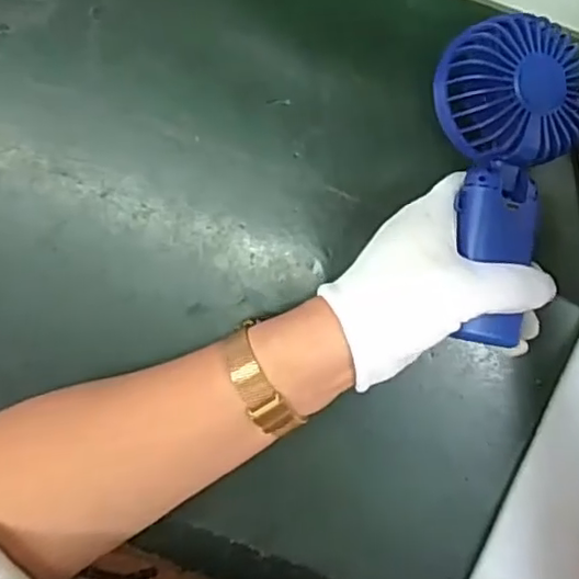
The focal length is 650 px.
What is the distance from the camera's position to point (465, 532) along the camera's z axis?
40.0cm

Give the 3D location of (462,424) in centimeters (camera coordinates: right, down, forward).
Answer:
(10.3, 7.3, 39.7)

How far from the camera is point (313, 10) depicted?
14.82 inches

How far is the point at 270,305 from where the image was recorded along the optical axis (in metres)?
0.395

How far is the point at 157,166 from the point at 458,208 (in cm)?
18.1

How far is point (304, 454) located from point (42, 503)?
0.137 m

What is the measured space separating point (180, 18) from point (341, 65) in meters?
0.104

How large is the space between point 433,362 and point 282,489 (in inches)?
4.37

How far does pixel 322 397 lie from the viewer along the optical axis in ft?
1.112

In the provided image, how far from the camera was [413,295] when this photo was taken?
0.321 m

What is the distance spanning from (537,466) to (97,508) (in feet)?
0.767

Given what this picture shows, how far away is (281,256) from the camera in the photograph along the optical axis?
39.2cm

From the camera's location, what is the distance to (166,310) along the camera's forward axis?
402 mm

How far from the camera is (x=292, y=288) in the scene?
0.395 m

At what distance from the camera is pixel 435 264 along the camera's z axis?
1.054 ft

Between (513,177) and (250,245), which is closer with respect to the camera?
(513,177)

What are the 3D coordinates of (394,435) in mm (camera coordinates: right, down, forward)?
(63, 79, 403)

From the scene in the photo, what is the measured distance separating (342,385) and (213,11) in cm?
23.3

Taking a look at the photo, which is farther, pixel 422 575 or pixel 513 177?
pixel 422 575

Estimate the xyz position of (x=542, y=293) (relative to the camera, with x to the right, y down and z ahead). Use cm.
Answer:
(13.1, -0.1, 33.0)
